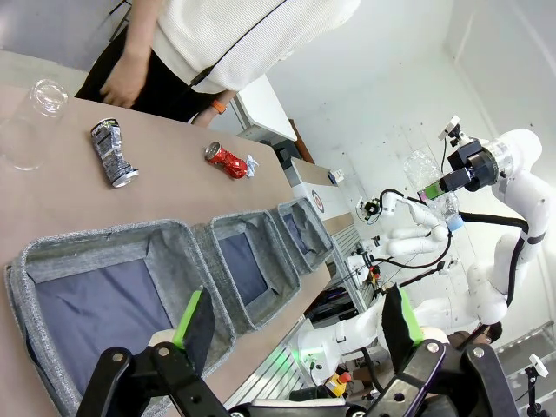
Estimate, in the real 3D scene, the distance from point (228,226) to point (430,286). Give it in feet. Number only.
10.6
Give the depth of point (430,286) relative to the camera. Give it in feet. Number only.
10.7
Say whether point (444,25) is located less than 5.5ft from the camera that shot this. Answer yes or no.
no
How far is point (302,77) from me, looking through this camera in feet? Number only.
9.5
